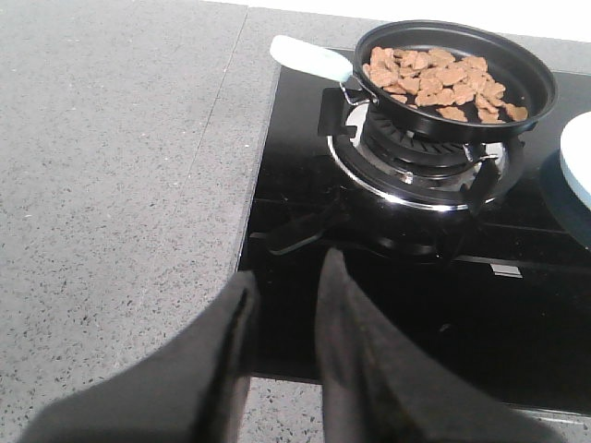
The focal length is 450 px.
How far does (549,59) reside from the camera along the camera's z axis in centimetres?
58.3

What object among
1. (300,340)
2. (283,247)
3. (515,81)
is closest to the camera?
(300,340)

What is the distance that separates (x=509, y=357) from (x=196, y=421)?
293 millimetres

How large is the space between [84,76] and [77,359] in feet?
1.07

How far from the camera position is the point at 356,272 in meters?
0.33

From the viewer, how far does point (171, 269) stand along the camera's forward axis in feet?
1.08

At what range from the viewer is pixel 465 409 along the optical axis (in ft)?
0.21

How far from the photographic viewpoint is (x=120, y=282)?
0.32m

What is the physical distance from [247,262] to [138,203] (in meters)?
0.11

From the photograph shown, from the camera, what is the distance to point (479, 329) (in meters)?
0.31

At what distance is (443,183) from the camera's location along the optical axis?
38.7 cm

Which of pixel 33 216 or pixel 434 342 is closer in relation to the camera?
pixel 434 342

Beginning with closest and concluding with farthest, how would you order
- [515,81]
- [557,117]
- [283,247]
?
[283,247], [515,81], [557,117]

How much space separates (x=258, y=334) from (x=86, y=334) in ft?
0.36

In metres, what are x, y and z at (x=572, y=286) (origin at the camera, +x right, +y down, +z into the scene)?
(0.205, 0.063, 0.338)

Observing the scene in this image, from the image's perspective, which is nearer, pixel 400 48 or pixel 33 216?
pixel 33 216

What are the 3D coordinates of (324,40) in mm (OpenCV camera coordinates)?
(36, -206, 582)

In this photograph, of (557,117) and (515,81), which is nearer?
(515,81)

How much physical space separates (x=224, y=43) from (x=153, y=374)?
1.775 feet

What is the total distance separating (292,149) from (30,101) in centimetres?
26.6

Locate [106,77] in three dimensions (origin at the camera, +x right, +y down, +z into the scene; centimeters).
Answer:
(-20.4, -13.3, 49.1)

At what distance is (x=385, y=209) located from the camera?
37.8 centimetres

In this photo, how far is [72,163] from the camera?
398mm
